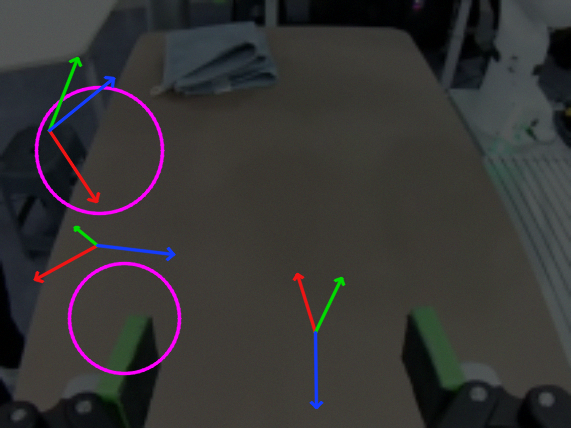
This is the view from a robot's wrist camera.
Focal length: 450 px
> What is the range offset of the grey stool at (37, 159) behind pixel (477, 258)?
78.9 cm
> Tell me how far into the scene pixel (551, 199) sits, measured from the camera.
79.1 cm
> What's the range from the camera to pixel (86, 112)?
221.0 cm
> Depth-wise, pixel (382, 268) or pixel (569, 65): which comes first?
pixel (382, 268)
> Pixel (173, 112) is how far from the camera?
70.9 cm
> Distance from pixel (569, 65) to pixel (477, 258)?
329.9 cm
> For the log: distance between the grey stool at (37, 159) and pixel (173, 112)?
86.4 cm
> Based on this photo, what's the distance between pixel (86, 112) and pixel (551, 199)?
219.7 cm
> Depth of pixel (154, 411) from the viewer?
38.9 cm
